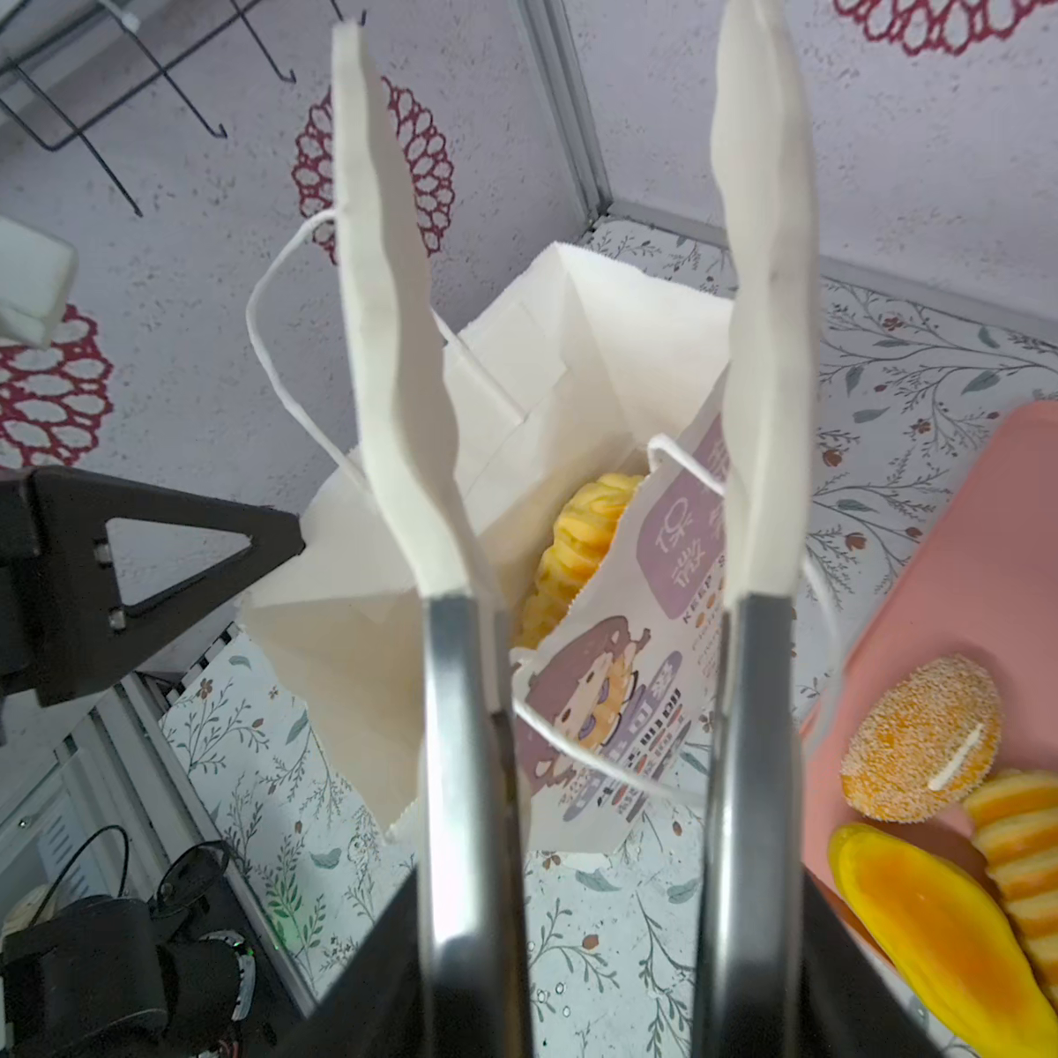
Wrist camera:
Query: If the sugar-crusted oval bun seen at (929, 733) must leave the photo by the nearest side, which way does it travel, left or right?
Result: right
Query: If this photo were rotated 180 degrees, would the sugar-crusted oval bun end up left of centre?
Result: yes
